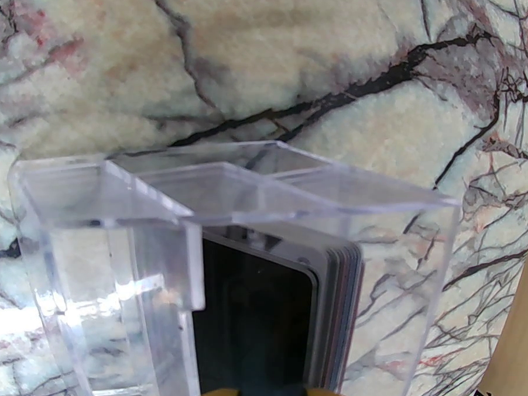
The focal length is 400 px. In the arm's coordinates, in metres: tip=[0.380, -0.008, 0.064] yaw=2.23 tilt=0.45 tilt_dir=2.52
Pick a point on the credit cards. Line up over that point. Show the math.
Credit cards: at (256, 320)
Spot straight below the gripper: (283, 372)
Error right in the picture ≈ -0.005 m
Error up in the picture ≈ 0.015 m
Picture right, in the arm's axes = (cos(yaw), sin(yaw)) = (cos(2.23), sin(2.23)) = (-0.612, 0.790)
Picture up, in the arm's axes = (-sin(yaw), cos(yaw)) = (-0.790, -0.612)
Move = error right × picture right + error up × picture up = -0.005 × (-0.612, 0.790) + 0.015 × (-0.790, -0.612) = (-0.009, -0.013) m
Target = tip + move = (0.380, -0.008) + (-0.009, -0.013) = (0.371, -0.021) m
Distance to move = √((-0.009)² + (-0.013)²) = 0.016 m
Lined up before the move (within 0.02 m)? 0.016 < 0.02, so yes
